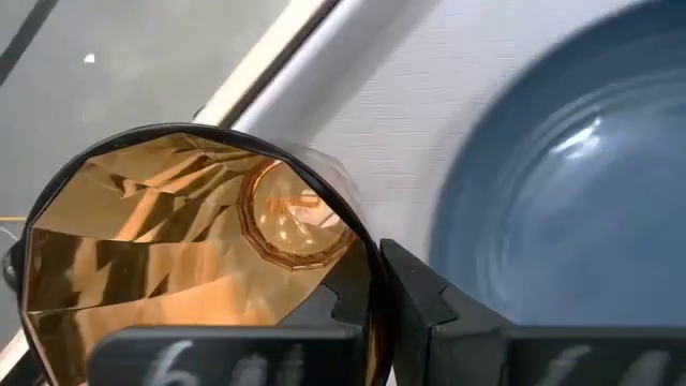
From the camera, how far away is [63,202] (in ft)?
0.336

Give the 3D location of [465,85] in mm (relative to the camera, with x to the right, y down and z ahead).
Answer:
(65, -60, 188)

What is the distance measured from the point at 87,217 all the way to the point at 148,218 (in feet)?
0.057

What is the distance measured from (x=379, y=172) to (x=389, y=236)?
37mm

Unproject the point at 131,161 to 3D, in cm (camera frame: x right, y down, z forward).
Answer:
(-6.7, -1.1, 10.7)

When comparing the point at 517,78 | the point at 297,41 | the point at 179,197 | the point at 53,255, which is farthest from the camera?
the point at 297,41

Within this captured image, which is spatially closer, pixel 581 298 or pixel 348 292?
pixel 348 292

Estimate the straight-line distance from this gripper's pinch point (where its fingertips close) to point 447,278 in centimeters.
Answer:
7.1

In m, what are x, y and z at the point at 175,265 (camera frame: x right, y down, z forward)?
(-0.061, 0.025, 0.124)

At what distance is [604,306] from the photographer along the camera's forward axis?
171 mm

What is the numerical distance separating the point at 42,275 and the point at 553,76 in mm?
210

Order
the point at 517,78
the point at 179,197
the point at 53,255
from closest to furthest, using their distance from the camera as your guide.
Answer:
the point at 53,255 < the point at 179,197 < the point at 517,78

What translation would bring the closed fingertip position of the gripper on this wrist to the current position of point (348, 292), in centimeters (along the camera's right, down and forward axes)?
(-0.9, 0.0, -4.0)

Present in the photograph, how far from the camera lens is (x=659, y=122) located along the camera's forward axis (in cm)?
16.5

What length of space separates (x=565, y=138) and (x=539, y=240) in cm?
5.2

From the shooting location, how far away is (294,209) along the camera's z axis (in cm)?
13.7

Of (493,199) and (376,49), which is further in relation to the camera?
(376,49)

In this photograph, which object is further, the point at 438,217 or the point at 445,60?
the point at 445,60

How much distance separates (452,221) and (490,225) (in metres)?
0.023

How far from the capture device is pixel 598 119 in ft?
0.553

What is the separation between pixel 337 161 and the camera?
0.658 ft

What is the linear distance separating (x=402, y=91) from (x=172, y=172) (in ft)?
0.424

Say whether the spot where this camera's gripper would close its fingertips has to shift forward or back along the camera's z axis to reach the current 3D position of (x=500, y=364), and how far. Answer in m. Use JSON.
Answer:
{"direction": "back", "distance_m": 0.070}

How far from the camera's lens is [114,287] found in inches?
4.47

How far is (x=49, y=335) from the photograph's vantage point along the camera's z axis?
0.329 ft

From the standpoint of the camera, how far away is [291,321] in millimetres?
59

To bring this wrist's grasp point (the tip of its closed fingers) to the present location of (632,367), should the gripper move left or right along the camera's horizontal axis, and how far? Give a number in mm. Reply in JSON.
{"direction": "right", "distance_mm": 20}
